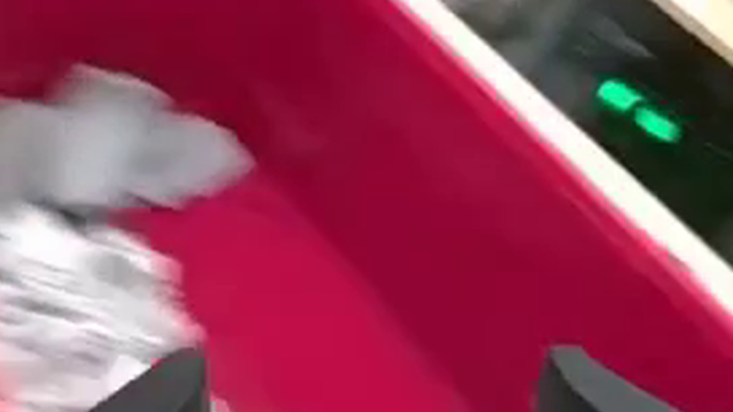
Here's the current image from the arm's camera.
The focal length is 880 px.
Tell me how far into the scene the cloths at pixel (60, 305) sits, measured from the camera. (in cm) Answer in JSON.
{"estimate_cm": 51.2}

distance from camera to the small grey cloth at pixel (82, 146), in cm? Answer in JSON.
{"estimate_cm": 60.3}

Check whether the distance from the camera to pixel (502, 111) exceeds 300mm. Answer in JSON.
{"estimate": true}

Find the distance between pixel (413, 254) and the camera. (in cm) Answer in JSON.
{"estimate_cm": 67.1}

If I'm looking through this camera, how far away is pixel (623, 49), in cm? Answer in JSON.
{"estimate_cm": 280.4}

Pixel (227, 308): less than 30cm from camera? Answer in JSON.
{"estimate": false}

